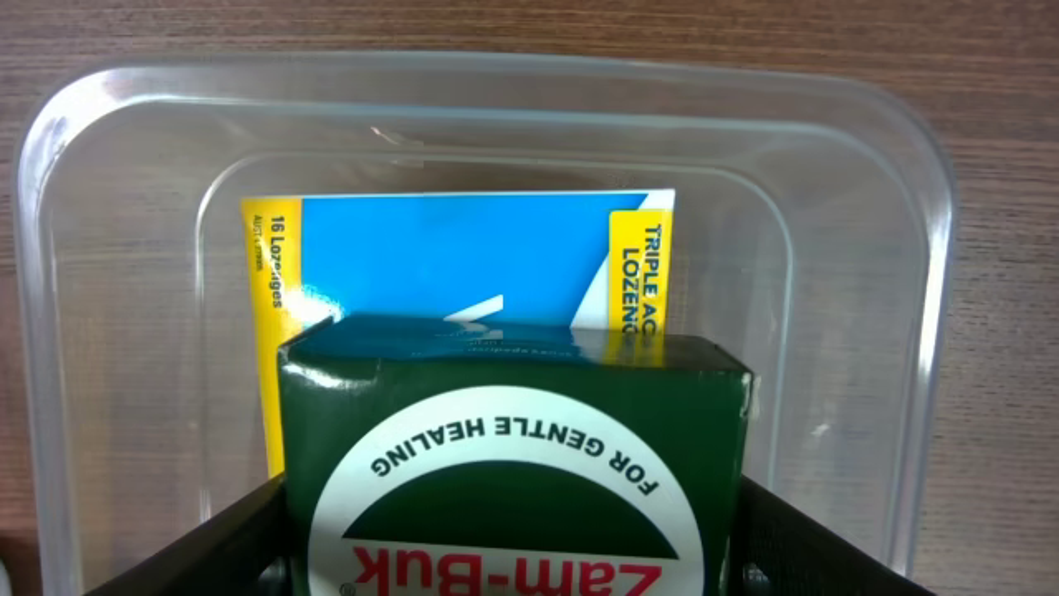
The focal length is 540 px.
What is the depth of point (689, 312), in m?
0.18
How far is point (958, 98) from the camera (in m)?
0.17
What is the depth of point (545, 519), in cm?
7.6
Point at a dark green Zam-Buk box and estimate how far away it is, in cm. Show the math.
Position in the image: (517, 454)
Endpoints: (287, 456), (740, 456)
Apparent span = 740 - 287 = 453 px
True span ≈ 6.5 cm
Distance from the camera = focal length * true span / apparent span = 540 * 6.5 / 453 = 7.7 cm
